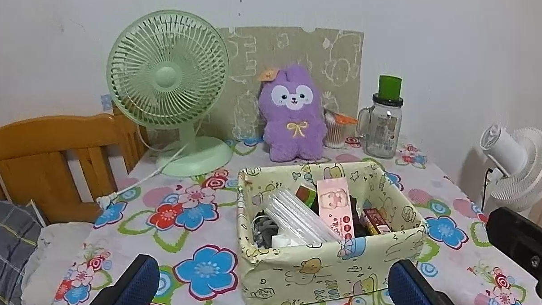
> Which way would a fan aimed from the green desk fan at the green lid push the air, right or left as seen by the camera?
Right.
> Would moving the green lid leftward in the camera view bring it horizontally closer to the green desk fan?
Yes.
> To bring the camera into contact with one of the green desk fan or the purple plush toy, which needs less travel?
The green desk fan.
